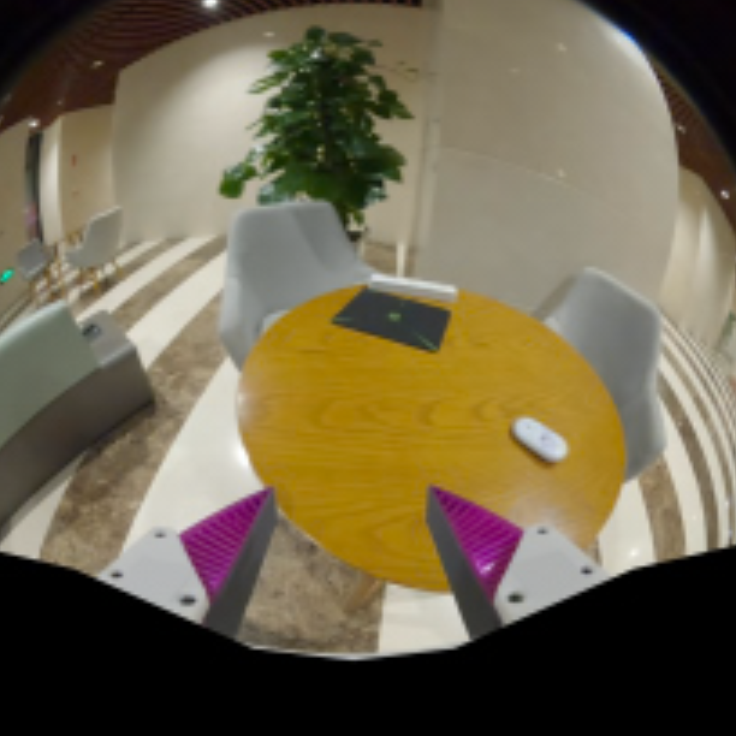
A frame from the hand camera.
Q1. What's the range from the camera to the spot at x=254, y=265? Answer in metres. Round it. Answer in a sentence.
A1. The distance between the lens and the spot at x=254, y=265 is 1.2 m.

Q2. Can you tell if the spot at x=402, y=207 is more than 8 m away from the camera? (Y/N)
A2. N.

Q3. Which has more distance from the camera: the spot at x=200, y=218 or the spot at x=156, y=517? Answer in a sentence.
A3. Out of the spot at x=156, y=517 and the spot at x=200, y=218, the one further from the camera is the spot at x=200, y=218.

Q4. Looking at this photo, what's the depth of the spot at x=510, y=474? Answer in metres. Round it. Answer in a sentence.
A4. In this image, the depth of the spot at x=510, y=474 is roughly 0.4 m.

